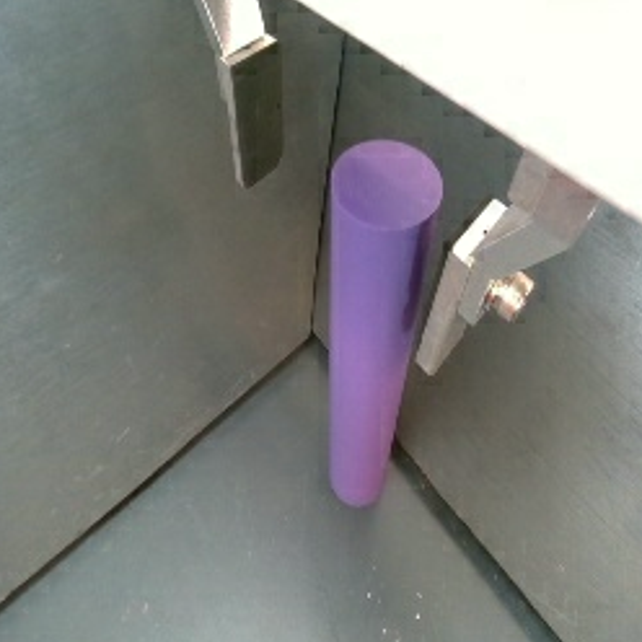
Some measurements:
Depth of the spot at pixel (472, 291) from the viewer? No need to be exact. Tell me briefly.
Somewhere near 4 inches.

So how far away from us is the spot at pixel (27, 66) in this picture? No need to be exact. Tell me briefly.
8 inches from the camera.

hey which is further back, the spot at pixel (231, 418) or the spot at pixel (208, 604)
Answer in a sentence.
It would be the spot at pixel (231, 418).

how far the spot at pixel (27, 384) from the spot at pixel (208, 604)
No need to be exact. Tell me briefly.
About 5 inches, straight-line.

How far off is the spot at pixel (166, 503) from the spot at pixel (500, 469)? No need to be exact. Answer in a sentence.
The distance is about 7 inches.

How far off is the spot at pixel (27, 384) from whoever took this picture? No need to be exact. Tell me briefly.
8 inches from the camera.

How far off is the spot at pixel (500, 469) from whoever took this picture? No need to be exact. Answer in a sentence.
It's roughly 8 inches from the lens.

